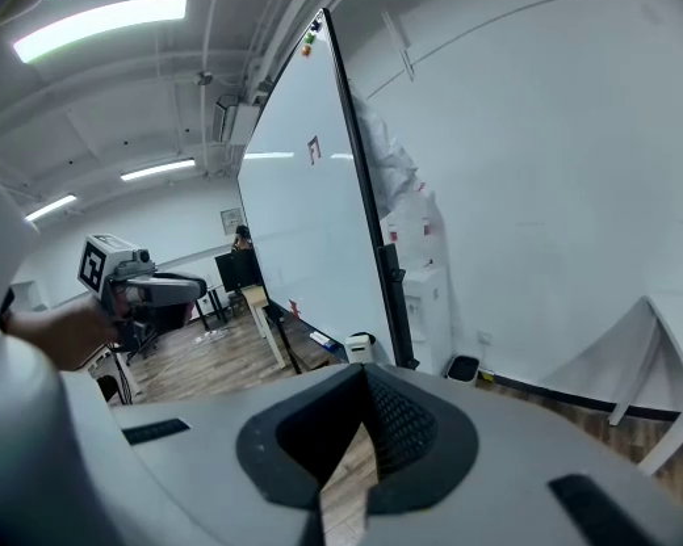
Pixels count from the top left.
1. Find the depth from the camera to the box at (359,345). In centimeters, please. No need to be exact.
around 44 cm
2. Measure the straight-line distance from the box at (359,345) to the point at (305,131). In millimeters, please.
around 544 mm
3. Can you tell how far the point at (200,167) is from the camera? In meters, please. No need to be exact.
around 3.61 m
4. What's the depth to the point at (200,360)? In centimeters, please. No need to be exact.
around 243 cm
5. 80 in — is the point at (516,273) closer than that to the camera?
yes
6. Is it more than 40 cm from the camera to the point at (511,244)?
yes
